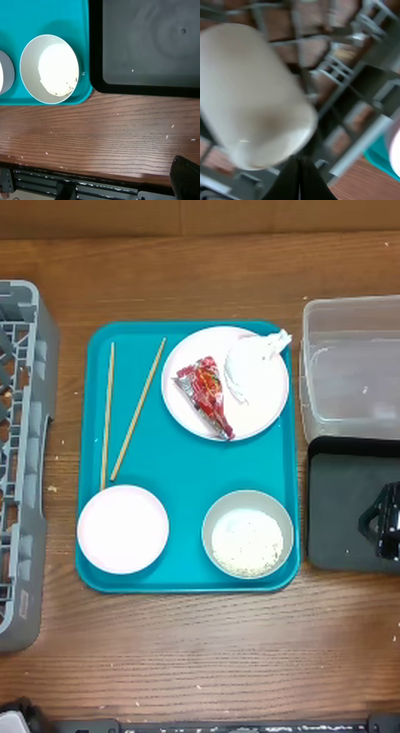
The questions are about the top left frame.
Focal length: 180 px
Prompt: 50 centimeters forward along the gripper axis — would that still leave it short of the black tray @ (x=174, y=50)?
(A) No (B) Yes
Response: (A)

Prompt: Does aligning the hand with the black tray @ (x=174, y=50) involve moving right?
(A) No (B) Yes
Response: (B)

